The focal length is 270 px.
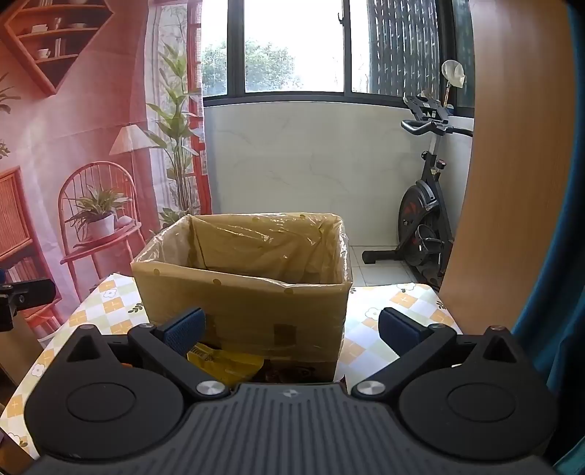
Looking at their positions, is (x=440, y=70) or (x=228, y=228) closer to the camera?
(x=228, y=228)

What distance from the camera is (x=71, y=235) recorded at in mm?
861

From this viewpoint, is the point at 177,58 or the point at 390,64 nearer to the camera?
the point at 177,58

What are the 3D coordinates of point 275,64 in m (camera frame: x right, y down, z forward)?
(-0.101, -1.181, 1.533)

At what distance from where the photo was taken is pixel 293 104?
1519mm

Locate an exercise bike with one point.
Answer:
(424, 218)

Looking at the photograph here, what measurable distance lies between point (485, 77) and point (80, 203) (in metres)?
1.366

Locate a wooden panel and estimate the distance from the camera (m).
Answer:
[512,164], 0.349 m

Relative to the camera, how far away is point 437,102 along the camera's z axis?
1240 mm

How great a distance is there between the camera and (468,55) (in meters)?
1.205

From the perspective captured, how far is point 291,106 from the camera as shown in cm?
152.3

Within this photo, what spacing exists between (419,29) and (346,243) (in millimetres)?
1992

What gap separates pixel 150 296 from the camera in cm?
34.9

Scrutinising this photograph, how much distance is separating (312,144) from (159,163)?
918 mm

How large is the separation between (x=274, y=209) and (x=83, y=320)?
1427mm

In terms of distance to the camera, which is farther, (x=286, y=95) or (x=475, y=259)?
(x=286, y=95)

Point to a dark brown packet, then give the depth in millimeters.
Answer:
(293, 372), 375 millimeters

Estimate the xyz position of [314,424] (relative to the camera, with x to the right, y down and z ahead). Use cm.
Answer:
(0.5, 3.5, 4.5)

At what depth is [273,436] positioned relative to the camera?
0.042 meters

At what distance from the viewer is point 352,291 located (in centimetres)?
64.8
